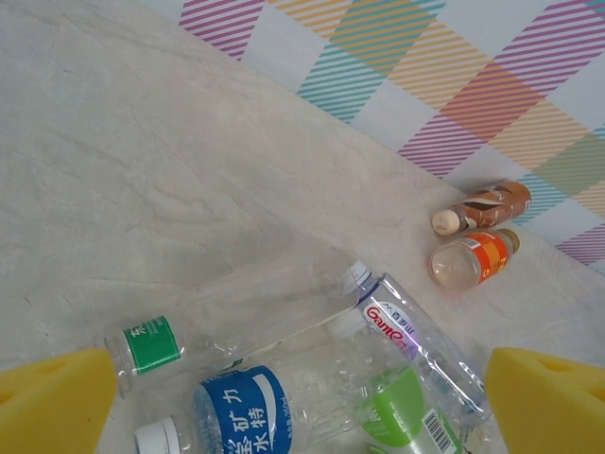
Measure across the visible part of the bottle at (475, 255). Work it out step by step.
Actual size: about 5.6 cm
Edges: (466, 234), (485, 279)
Size in pixels = sqrt((485 - 466)^2 + (279 - 234)^2) = 49 px
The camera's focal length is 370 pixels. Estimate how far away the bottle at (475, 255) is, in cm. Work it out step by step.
Distance from the camera = focal length * actual size / size in pixels = 370 * 5.6 / 49 = 42.3 cm
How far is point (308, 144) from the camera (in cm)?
46.6
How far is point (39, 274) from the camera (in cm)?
26.5
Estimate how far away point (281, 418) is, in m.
0.231
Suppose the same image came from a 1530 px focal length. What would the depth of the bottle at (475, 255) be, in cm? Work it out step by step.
Distance from the camera = focal length * actual size / size in pixels = 1530 * 5.6 / 49 = 174.9 cm
